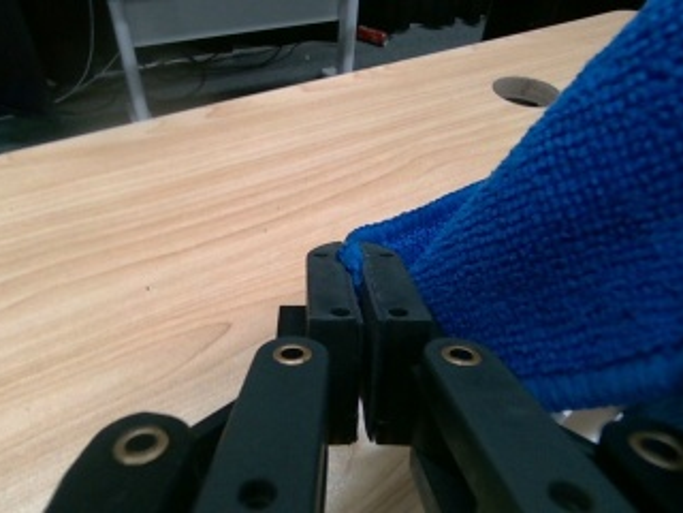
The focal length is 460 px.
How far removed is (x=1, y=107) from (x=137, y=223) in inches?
55.01

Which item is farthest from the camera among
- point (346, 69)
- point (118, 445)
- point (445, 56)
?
point (346, 69)

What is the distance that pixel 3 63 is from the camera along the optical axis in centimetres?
112.1

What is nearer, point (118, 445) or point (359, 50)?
point (118, 445)

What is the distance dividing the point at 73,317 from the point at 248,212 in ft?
0.308

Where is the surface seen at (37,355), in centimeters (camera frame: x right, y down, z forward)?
(-11.5, 3.8, 16.5)

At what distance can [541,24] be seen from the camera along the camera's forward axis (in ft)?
4.114

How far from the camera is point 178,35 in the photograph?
4.458 feet

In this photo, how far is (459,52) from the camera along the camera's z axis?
0.396 meters

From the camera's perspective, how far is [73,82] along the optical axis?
155.8cm

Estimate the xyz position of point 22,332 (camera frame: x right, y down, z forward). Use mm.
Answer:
(-126, 30, 172)

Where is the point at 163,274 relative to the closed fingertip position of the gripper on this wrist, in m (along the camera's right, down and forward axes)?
(-0.079, 0.000, 0.085)

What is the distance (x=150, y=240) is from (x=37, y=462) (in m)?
0.104

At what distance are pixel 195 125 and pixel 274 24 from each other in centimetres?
138.1

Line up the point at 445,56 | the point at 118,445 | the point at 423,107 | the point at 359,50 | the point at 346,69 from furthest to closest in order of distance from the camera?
1. the point at 359,50
2. the point at 346,69
3. the point at 445,56
4. the point at 423,107
5. the point at 118,445

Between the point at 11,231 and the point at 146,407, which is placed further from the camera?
the point at 11,231

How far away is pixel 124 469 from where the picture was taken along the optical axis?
5.1 cm

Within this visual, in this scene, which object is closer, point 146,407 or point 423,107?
point 146,407

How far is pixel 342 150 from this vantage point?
0.914 ft

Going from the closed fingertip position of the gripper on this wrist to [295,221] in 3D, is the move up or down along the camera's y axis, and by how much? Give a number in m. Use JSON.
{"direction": "up", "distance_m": 0.025}

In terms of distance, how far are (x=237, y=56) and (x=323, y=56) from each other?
354 mm

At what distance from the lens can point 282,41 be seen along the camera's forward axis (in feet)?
6.394

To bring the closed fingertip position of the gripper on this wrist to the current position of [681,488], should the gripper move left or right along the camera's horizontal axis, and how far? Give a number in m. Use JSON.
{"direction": "right", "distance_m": 0.037}

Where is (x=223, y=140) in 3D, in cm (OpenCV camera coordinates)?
(-7.3, -7.1, 27.9)

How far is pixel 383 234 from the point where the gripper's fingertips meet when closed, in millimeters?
45

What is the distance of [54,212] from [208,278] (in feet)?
0.309

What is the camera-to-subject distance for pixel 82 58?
153.5cm
